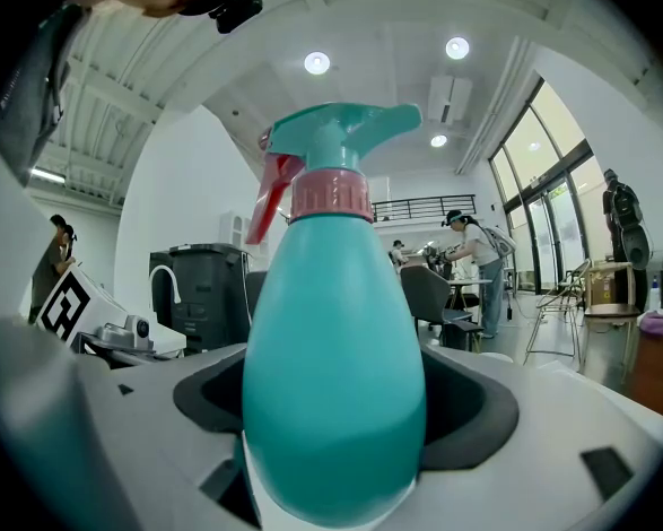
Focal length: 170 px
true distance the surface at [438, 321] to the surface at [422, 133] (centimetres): 639
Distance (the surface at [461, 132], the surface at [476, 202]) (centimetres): 253
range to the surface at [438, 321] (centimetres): 99
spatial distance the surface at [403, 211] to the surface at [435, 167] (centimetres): 233
